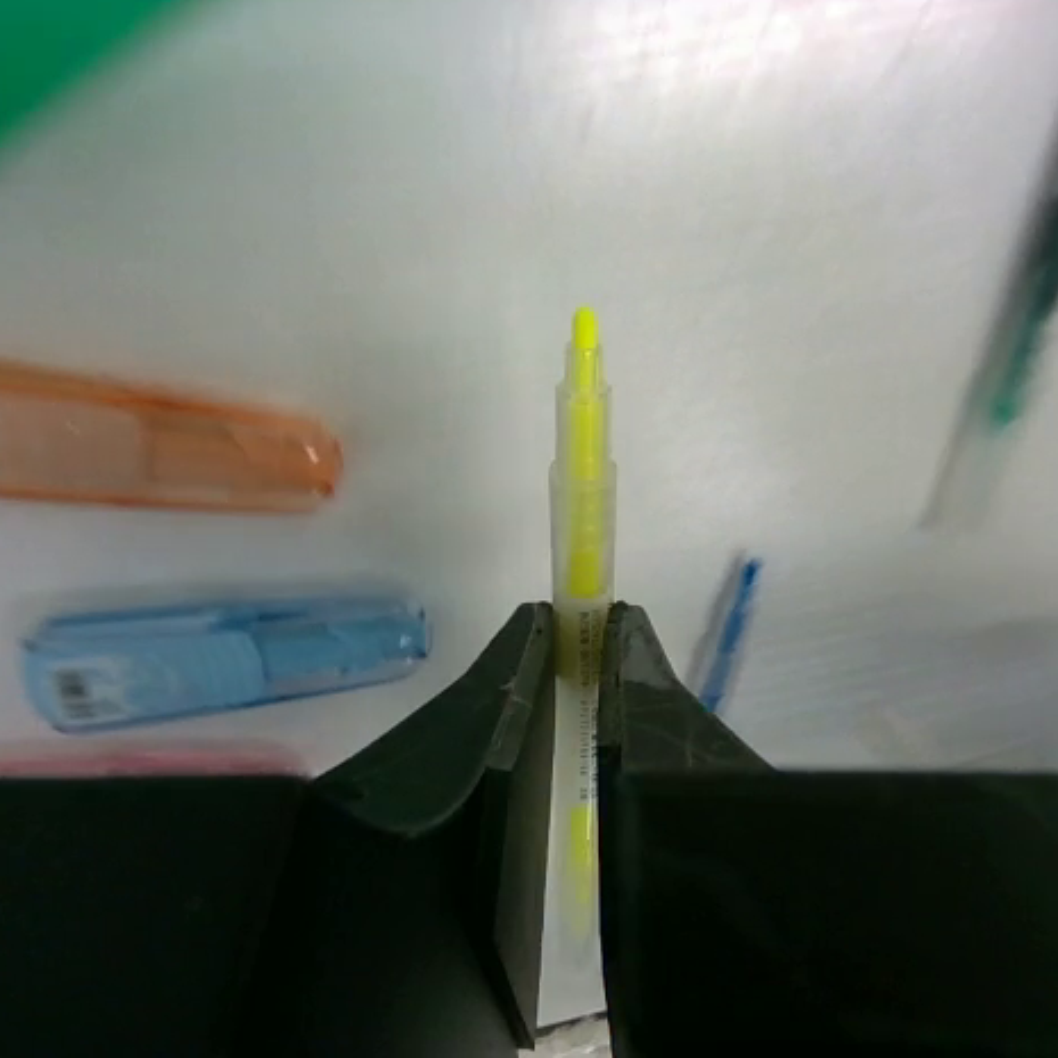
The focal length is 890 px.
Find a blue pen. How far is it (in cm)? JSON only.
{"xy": [103, 670], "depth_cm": 18.6}
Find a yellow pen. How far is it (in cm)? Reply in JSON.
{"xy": [585, 476], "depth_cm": 12.7}
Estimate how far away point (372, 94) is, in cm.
16.4
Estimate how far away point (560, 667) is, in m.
0.143
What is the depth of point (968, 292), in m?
0.200
